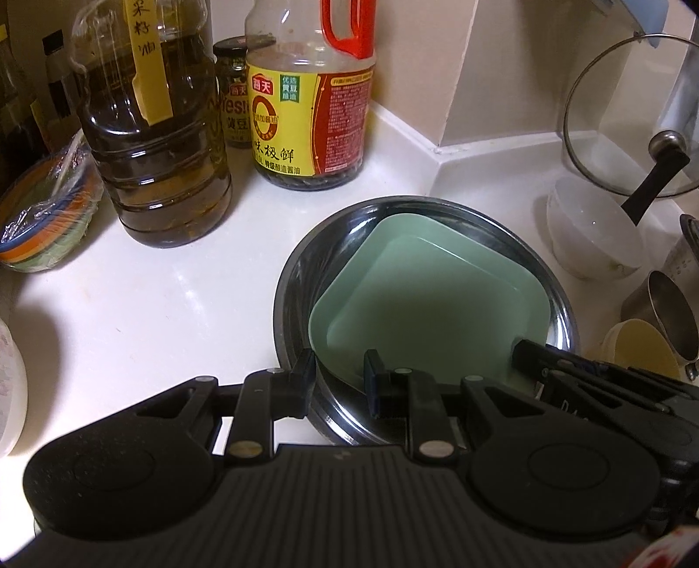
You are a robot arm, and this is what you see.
Question: distance from the point at 306,32 to the point at 520,208? In inches, please. Leave out the unit.
Answer: 11.6

Question: distance from the point at 448,88 to the point at 371,19? In inches, please. Leave out the unit.
Answer: 3.5

Question: distance from the point at 461,72 to the point at 318,12? In inches, please. Leave out the unit.
Answer: 4.8

